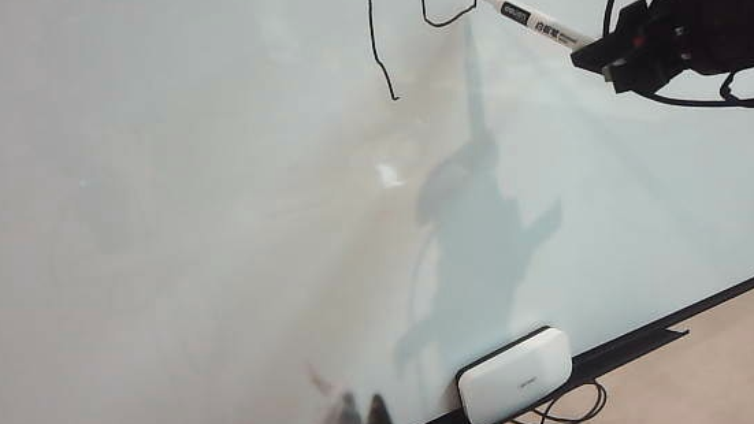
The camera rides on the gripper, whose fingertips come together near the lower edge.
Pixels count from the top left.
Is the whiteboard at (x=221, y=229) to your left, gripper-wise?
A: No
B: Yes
B
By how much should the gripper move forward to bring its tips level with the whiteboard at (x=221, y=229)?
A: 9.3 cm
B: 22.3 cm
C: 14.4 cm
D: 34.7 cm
D
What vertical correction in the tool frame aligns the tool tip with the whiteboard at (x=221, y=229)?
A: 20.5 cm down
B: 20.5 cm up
A
